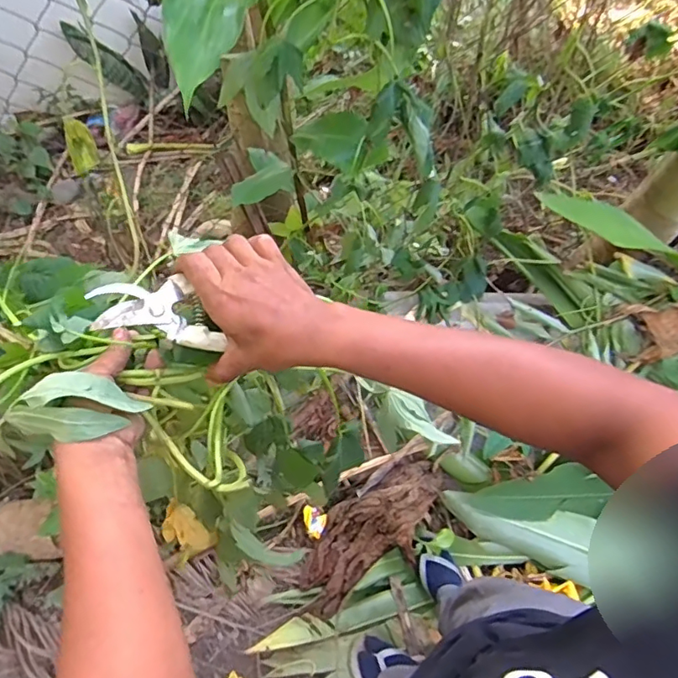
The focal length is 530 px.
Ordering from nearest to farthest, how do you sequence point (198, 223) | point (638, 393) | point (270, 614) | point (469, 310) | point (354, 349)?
point (638, 393) < point (354, 349) < point (270, 614) < point (469, 310) < point (198, 223)

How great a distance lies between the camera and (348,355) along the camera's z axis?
376mm

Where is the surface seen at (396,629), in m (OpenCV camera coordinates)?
(0.127, 0.643, 1.180)

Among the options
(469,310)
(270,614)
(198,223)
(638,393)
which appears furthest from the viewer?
(198,223)

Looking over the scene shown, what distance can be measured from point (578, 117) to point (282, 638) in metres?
1.123

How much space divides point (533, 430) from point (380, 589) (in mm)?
982

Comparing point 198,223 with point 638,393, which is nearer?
point 638,393

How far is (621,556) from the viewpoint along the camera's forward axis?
0.341 m

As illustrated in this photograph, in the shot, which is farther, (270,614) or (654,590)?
(270,614)

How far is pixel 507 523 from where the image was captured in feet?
3.934

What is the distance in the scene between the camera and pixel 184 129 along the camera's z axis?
2.383m

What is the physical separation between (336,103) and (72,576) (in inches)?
34.48

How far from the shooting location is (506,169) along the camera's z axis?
1176mm

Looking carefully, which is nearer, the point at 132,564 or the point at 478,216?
the point at 132,564

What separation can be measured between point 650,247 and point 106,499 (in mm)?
1208

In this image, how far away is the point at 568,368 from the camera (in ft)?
1.111

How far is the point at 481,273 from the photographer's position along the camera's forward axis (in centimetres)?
128.5

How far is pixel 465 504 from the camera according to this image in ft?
3.986

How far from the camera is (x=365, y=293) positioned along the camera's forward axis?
1265 millimetres

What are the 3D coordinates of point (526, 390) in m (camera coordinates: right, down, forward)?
(0.120, 0.033, 0.341)

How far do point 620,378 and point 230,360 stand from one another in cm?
27.4

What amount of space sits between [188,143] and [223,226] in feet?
2.166

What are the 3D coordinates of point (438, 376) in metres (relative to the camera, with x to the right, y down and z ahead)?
(0.068, 0.025, 0.362)
